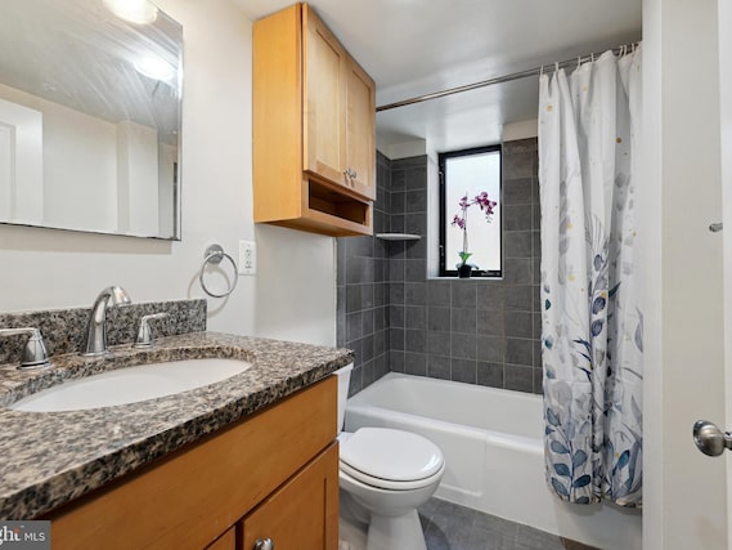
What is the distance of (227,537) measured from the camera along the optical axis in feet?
1.63

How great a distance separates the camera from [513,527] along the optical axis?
1.47 meters

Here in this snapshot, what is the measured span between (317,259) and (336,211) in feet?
0.92

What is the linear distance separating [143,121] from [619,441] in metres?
2.04

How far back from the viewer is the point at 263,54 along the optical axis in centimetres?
127

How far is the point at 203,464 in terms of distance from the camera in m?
0.46

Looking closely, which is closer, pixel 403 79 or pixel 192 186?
pixel 192 186

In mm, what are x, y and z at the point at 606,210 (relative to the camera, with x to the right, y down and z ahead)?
(1022, -273, 1353)

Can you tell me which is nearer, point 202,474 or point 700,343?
point 202,474

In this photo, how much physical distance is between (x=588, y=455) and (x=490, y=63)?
181cm

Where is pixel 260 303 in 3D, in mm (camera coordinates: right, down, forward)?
(-430, 116, 1343)

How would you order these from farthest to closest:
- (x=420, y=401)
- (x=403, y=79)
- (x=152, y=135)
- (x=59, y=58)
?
(x=420, y=401) → (x=403, y=79) → (x=152, y=135) → (x=59, y=58)

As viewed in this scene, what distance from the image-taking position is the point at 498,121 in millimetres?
2099

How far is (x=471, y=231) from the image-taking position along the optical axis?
2.50 m

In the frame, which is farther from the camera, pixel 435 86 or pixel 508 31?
pixel 435 86

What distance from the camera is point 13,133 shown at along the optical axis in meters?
0.73

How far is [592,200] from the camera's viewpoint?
1.38 metres

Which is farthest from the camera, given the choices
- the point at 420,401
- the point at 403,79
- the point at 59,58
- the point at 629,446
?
the point at 420,401

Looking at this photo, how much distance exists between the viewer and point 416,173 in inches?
98.2

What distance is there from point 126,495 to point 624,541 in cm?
186

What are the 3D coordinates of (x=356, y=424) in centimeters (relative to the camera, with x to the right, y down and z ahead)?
(-5, 84, 183)

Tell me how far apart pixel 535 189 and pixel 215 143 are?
1.91m

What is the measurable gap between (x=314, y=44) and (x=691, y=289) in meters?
1.50
